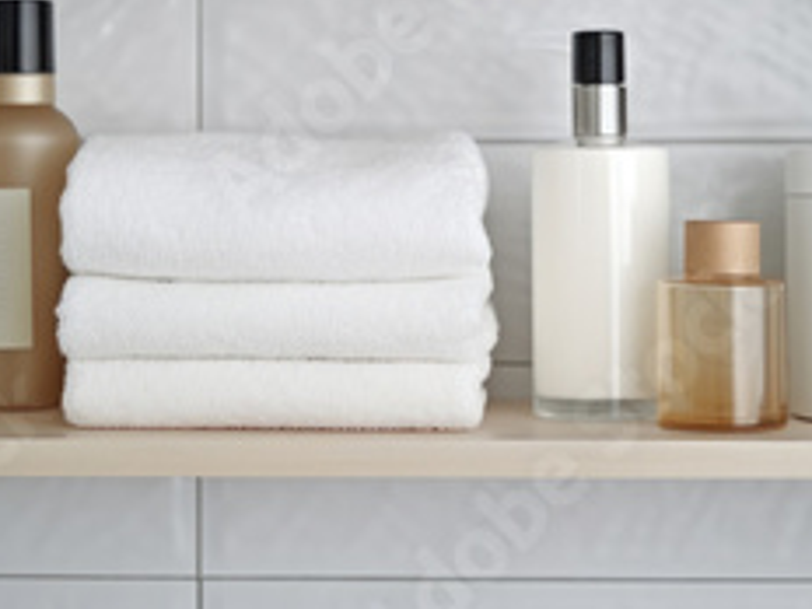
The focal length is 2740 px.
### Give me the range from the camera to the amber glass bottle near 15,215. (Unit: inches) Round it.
50 inches

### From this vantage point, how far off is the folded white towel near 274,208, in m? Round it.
1.24 meters

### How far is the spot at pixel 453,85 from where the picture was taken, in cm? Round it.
136 centimeters

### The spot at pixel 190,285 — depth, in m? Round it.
1.24 meters

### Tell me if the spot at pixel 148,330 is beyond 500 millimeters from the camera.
yes

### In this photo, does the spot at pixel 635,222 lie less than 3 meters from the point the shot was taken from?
yes

